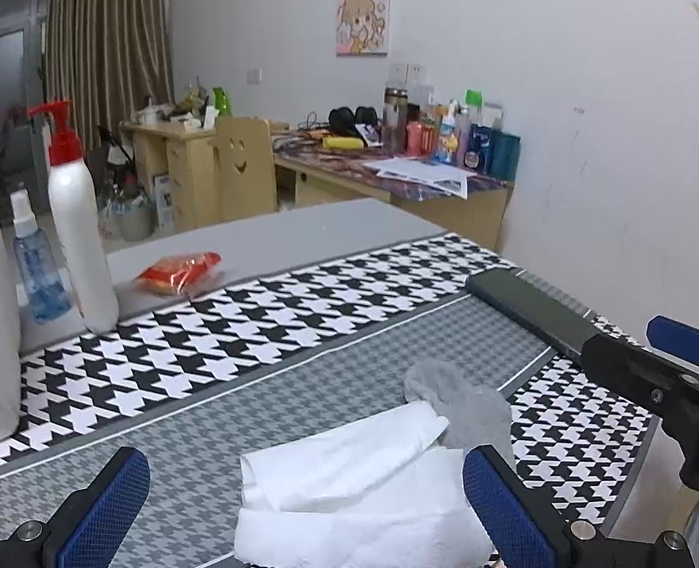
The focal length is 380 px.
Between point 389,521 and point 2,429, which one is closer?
point 389,521

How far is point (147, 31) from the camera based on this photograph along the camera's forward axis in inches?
103.06

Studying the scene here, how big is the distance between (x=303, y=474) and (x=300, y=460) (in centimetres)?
1.2

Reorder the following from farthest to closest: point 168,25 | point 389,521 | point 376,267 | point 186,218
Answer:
point 168,25
point 186,218
point 376,267
point 389,521

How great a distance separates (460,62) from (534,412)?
1.205 meters

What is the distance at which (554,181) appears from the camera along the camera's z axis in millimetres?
984

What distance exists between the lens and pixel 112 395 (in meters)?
0.217

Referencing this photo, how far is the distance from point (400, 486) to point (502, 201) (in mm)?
1101

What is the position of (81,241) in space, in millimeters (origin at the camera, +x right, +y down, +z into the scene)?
(-198, -39, 235)

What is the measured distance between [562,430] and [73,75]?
3.844 m

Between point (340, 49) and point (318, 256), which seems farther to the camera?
point (340, 49)

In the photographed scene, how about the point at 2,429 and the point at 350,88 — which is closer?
the point at 2,429

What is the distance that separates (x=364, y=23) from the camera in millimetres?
1293

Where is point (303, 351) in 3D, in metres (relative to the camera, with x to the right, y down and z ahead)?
(-0.035, 0.051, 0.284)

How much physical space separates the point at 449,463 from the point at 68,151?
1.069 ft

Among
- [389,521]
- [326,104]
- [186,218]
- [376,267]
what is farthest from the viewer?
[186,218]

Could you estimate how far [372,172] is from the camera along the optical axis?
0.851 m

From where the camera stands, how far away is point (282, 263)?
40.7 cm

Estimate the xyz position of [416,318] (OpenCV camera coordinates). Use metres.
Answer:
(0.060, 0.030, 0.340)

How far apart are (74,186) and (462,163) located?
107.8cm

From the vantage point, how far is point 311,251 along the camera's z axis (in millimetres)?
442

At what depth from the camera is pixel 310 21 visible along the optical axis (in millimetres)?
1507

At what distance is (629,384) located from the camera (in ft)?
0.342
